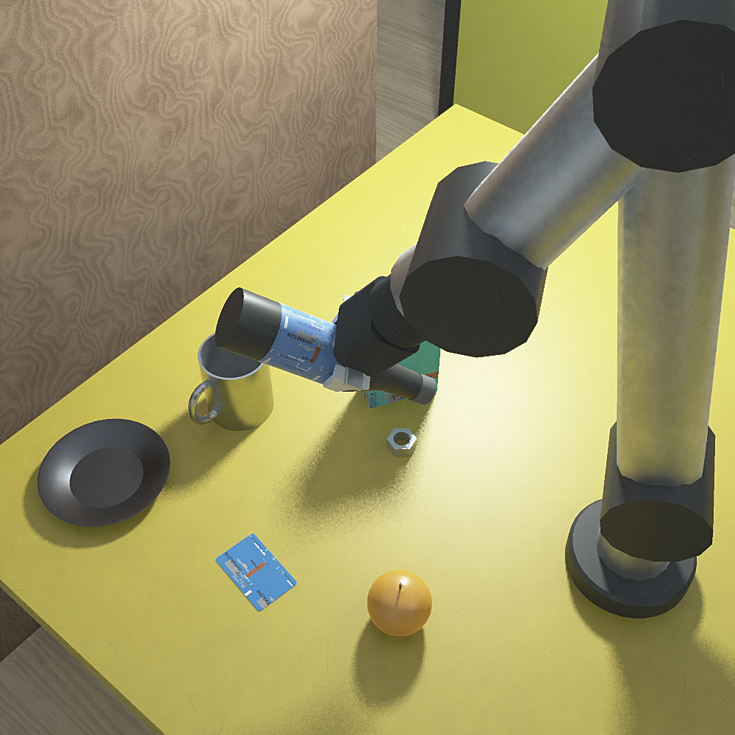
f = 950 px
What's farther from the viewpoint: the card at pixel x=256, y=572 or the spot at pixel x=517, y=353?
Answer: spot at pixel x=517, y=353
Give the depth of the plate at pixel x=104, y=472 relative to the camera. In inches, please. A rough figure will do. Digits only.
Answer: 46
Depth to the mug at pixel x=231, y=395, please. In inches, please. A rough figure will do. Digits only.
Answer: 46
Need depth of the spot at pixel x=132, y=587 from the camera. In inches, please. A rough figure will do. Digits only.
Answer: 42
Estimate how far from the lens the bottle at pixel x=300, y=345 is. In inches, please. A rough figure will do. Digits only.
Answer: 35
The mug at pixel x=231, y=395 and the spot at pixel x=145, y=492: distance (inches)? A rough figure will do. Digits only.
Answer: 6
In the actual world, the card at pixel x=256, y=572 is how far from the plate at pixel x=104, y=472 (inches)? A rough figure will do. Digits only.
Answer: 9
